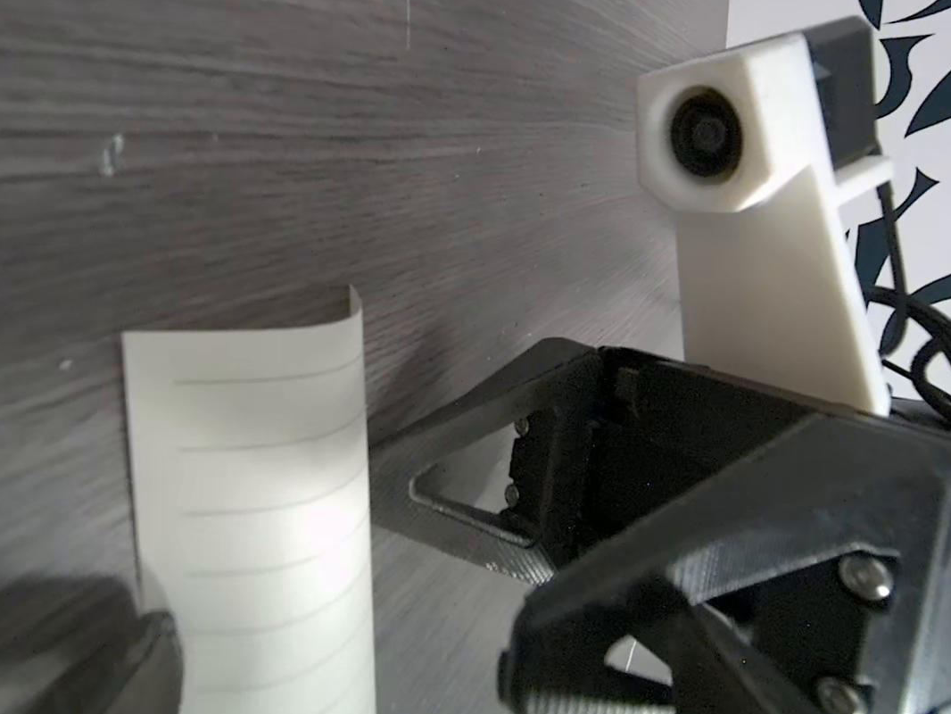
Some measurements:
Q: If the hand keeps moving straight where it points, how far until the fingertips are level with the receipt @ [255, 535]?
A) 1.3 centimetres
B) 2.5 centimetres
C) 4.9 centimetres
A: A
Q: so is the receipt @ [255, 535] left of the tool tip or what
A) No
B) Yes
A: B
